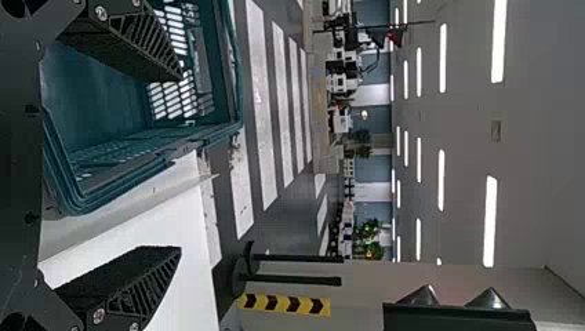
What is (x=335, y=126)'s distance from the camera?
29.167 feet

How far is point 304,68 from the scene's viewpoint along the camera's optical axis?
5.92 meters

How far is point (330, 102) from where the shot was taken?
9.28 metres

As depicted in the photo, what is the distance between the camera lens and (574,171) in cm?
232.3

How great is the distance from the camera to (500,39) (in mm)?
3398

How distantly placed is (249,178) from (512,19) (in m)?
3.25

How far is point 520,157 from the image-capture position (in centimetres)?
306.2

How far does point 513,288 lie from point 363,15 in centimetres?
1090.5

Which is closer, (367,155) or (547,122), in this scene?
(547,122)

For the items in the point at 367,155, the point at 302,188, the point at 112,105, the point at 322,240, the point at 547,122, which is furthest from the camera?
the point at 367,155

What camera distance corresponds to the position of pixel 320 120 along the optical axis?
22.954 feet

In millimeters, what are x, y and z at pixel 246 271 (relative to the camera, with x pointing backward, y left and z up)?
(-2607, 404, -934)

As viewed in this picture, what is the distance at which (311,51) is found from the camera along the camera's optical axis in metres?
6.19

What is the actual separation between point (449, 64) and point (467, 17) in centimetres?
103.1

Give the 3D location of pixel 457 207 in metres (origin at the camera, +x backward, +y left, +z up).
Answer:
(-5.097, -2.821, -0.746)

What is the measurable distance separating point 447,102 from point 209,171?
497.3cm

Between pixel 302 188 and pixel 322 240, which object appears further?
pixel 322 240

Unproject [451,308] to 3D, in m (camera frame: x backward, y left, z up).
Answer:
(-1.551, -0.833, -0.756)

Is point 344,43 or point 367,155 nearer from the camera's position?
point 344,43

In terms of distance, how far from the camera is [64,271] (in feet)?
1.09

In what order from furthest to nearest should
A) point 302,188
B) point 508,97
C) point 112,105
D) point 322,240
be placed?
1. point 322,240
2. point 302,188
3. point 508,97
4. point 112,105

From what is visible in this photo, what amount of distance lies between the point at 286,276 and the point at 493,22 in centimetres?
383.9

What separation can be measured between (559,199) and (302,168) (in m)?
3.61
